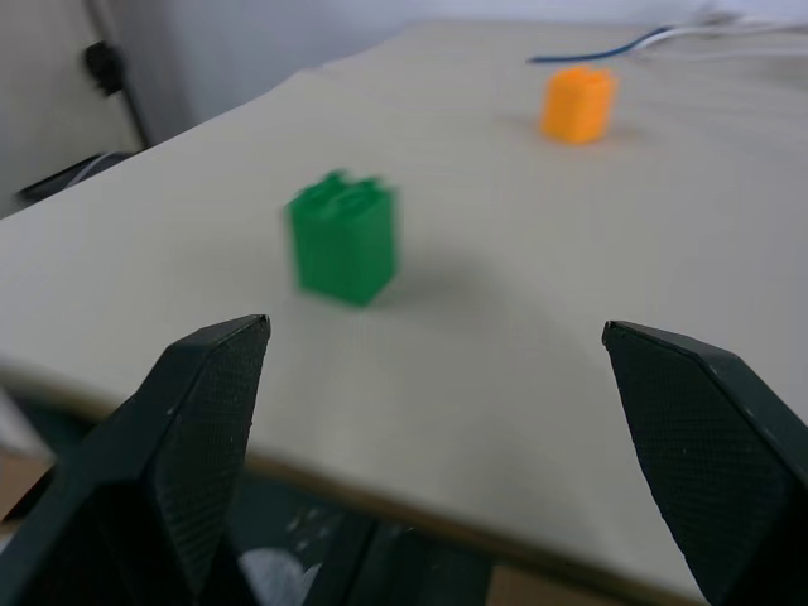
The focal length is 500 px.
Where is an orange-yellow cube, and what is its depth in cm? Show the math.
Pixel: (578, 100)
Opposite edges: (546, 97), (610, 111)
Size in the image = √((610 − 546)² + (111 − 97)²) = 66 px
Actual size ≈ 4.3 cm
Distance = focal length × actual size / size in the image = 500 × 4.3 / 66 = 32.6 cm
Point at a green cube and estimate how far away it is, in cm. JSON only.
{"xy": [341, 220], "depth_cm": 17.7}
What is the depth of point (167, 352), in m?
0.075
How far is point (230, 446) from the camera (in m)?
0.076
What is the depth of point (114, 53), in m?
0.862
